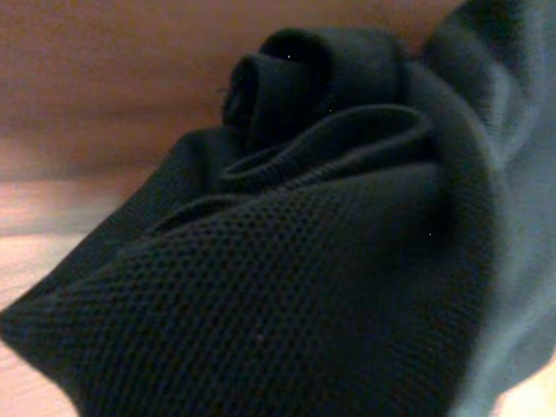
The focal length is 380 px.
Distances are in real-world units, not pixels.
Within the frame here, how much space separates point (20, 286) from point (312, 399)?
112 mm

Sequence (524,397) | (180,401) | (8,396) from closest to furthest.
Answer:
(180,401)
(8,396)
(524,397)

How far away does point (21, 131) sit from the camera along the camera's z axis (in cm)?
10.7

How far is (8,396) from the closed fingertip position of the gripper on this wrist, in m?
0.109

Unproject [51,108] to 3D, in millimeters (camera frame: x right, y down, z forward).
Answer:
(-67, -29, 108)

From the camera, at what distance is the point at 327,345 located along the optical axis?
6.0 centimetres

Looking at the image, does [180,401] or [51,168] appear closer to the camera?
[180,401]

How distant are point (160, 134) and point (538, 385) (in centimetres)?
32.6

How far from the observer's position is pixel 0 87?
0.102m

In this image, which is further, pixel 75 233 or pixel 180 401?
pixel 75 233

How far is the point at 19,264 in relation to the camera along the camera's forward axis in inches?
4.71

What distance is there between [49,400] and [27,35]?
129 millimetres

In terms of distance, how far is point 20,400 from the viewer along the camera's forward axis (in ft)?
0.447

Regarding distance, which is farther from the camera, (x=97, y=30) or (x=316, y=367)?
(x=97, y=30)

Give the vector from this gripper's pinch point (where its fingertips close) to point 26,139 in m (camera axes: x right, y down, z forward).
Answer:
(-0.071, -0.054, 0.013)

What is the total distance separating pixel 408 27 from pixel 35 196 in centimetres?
14.2

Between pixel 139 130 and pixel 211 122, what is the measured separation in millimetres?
23

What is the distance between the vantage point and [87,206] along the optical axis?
0.398 ft

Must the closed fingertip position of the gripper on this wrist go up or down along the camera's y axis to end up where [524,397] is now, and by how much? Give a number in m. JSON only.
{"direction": "down", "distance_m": 0.109}

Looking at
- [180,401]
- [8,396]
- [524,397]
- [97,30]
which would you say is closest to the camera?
[180,401]

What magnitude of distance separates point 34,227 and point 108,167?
0.030 m

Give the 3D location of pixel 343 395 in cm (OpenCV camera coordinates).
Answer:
(1.0, 2.9, 5.8)

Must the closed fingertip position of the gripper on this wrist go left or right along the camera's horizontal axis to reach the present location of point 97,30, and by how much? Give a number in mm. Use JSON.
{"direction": "left", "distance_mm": 48}

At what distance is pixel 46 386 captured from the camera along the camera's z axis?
138 mm

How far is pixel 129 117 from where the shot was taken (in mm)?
117

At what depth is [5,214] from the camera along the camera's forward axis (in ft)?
0.371

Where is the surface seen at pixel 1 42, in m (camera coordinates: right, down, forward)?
(-0.074, -0.045, 0.098)
